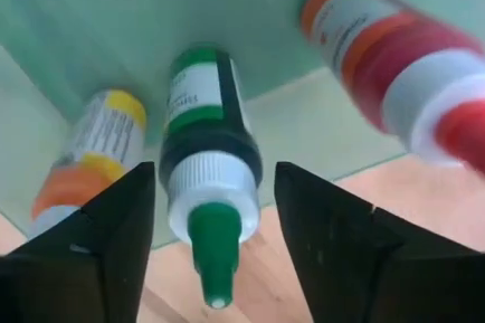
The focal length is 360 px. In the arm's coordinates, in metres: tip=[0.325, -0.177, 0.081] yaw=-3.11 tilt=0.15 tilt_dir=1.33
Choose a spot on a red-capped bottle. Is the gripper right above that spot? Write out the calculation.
Red-capped bottle: pixel (414, 77)
Going straight down, the gripper lands at: (224, 183)
Offset right in the picture ≈ 0.045 m
Offset up in the picture ≈ 0.036 m
Picture right, in the arm's axes = (cos(yaw), sin(yaw)) = (cos(-3.11), sin(-3.11)) = (-1.000, -0.032)
Picture up, in the arm's axes = (-sin(yaw), cos(yaw)) = (0.032, -1.000)
Move = offset right × picture right + offset up × picture up = 0.045 × (-1.000, -0.032) + 0.036 × (0.032, -1.000) = (-0.044, -0.037) m
Target = tip + move = (0.325, -0.177) + (-0.044, -0.037) = (0.281, -0.214) m
Distance to move = √((-0.044)² + (-0.037)²) = 0.057 m
Lined up (within 0.02 m)? 0.057 ≥ 0.02, so no
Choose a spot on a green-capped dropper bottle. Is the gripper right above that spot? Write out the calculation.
Green-capped dropper bottle: pixel (208, 162)
Going straight down, the gripper lands at: (224, 183)
Offset right in the picture ≈ -0.006 m
Offset up in the picture ≈ 0.012 m
Picture right, in the arm's axes = (cos(yaw), sin(yaw)) = (cos(-3.11), sin(-3.11)) = (-1.000, -0.032)
Picture up, in the arm's axes = (-sin(yaw), cos(yaw)) = (0.032, -1.000)
Move = offset right × picture right + offset up × picture up = -0.006 × (-1.000, -0.032) + 0.012 × (0.032, -1.000) = (0.006, -0.012) m
Target = tip + move = (0.325, -0.177) + (0.006, -0.012) = (0.331, -0.189) m
Distance to move = √(0.006² + (-0.012)²) = 0.013 m
Lined up (within 0.02 m)? 0.013 < 0.02, so yes
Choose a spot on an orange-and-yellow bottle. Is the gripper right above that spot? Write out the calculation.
Orange-and-yellow bottle: pixel (84, 162)
Going straight down, the gripper lands at: (224, 183)
Offset right in the picture ≈ -0.051 m
Offset up in the picture ≈ -0.010 m (as if seen from straight overhead; perspective puts the point's pixel above the landing spot)
Picture right, in the arm's axes = (cos(yaw), sin(yaw)) = (cos(-3.11), sin(-3.11)) = (-1.000, -0.032)
Picture up, in the arm's axes = (-sin(yaw), cos(yaw)) = (0.032, -1.000)
Move = offset right × picture right + offset up × picture up = -0.051 × (-1.000, -0.032) + (-0.010) × (0.032, -1.000) = (0.051, 0.012) m
Target = tip + move = (0.325, -0.177) + (0.051, 0.012) = (0.376, -0.165) m
Distance to move = √(0.051² + 0.012²) = 0.052 m
Lined up (within 0.02 m)? 0.052 ≥ 0.02, so no
